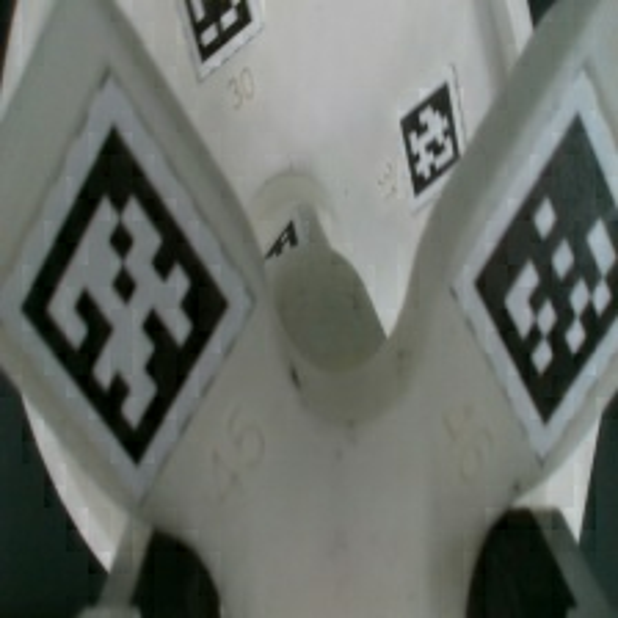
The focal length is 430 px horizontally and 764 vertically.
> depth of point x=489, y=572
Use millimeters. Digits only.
73
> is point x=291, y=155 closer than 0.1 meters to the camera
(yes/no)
No
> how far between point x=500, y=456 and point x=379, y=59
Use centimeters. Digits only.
12
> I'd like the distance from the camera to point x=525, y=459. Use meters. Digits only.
0.07
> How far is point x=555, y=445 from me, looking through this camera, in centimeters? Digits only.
7
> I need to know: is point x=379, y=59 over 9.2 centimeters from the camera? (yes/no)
Yes
